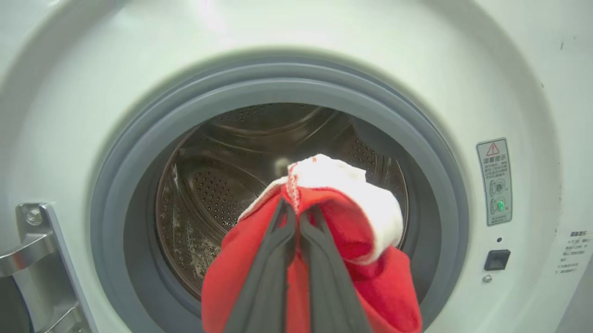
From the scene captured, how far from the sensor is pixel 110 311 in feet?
0.677

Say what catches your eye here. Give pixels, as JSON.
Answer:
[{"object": "metal hinge", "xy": [33, 249]}, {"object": "warning label", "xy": [493, 182]}, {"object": "steel drum", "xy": [217, 175]}]

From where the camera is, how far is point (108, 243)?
186 millimetres

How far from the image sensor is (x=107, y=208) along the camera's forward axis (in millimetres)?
176

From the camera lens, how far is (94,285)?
0.196 m
